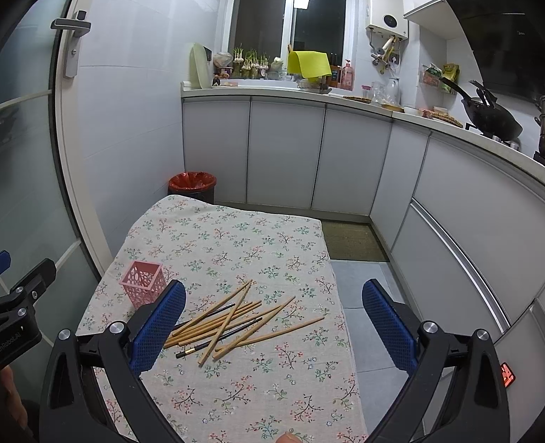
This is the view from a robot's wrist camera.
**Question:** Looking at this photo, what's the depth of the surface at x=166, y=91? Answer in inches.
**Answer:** Approximately 33.0 inches.

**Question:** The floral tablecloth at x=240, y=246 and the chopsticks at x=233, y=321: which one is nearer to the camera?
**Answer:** The chopsticks.

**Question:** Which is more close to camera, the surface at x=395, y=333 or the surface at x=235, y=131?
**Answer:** The surface at x=395, y=333.

